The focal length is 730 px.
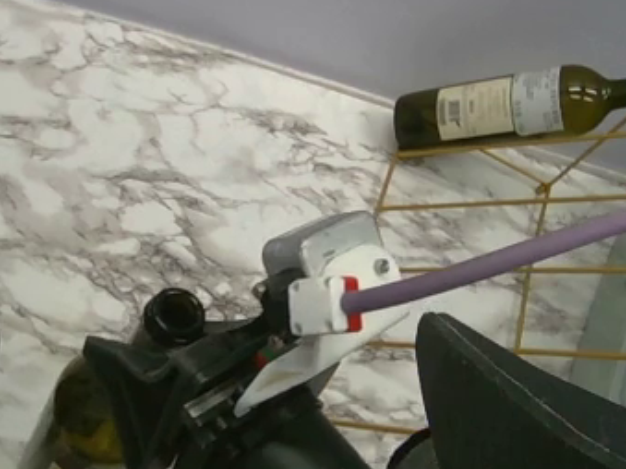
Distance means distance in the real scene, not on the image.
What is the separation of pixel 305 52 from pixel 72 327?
43.4 cm

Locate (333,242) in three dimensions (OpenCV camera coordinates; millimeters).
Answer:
(7, 3, 255)

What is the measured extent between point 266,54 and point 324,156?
150 mm

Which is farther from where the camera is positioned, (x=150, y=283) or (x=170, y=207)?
(x=170, y=207)

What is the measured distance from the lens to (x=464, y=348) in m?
0.124

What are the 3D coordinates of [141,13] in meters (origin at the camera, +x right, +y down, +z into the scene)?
(-0.198, -0.254, 0.817)

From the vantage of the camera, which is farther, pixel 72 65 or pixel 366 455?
pixel 72 65

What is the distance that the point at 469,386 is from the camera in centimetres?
12.0

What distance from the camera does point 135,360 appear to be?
326mm

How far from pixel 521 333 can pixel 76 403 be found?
1.753 ft

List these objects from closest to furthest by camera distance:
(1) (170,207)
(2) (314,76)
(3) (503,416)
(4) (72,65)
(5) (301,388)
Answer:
(3) (503,416) → (5) (301,388) → (1) (170,207) → (4) (72,65) → (2) (314,76)

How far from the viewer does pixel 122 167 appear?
711mm

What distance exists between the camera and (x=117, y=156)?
28.14 inches

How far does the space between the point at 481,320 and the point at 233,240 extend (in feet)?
0.895

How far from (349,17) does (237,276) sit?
32.8 centimetres

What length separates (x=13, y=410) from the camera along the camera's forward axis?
1.816 feet

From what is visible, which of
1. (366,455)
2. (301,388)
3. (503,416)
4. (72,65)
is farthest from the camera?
(72,65)

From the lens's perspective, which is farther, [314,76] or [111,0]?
[314,76]

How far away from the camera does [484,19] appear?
0.812m

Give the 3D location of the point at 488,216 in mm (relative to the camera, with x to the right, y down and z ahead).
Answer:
(200, -20, 860)

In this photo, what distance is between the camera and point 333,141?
832 millimetres

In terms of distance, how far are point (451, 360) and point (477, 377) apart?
15 millimetres

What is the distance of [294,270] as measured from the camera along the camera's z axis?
25.4cm
